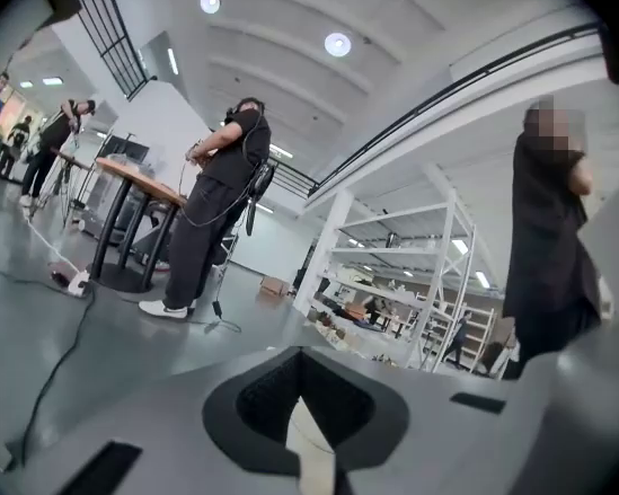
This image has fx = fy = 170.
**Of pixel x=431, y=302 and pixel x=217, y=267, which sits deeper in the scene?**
pixel x=217, y=267

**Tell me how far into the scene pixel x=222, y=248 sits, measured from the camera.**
8.0 feet

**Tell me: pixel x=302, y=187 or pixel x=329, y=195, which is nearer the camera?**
pixel x=329, y=195

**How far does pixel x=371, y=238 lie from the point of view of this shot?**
9.1 feet

